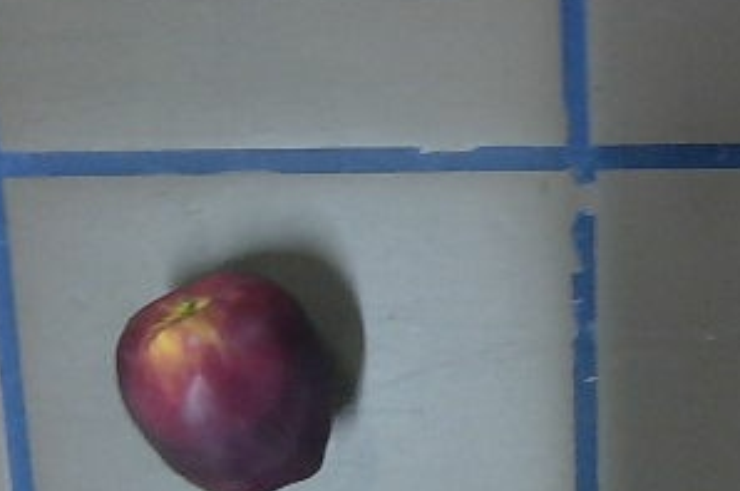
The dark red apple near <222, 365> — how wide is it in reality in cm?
Probably around 7.5 cm.

